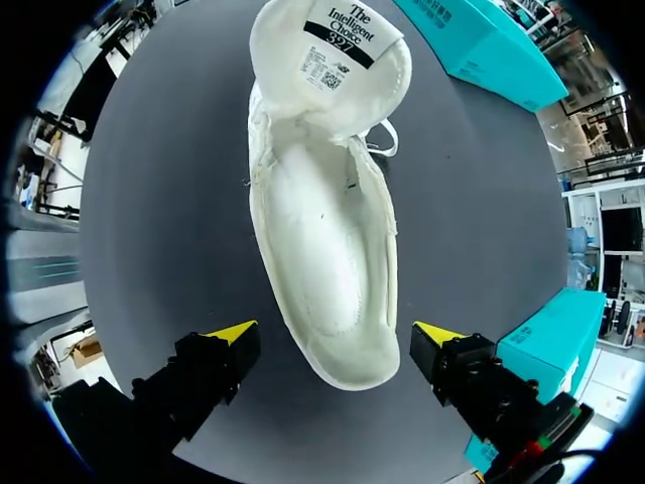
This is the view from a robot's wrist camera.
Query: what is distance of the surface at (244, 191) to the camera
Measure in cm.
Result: It's 19 centimeters away.
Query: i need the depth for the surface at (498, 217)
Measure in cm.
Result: Maybe 23 centimeters.
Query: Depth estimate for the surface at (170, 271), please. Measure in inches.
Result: It's about 7 inches away.
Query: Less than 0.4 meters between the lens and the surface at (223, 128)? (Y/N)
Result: Y.
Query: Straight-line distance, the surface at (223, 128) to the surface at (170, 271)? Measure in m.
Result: Roughly 0.17 meters.
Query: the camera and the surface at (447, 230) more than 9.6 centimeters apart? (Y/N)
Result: Y.
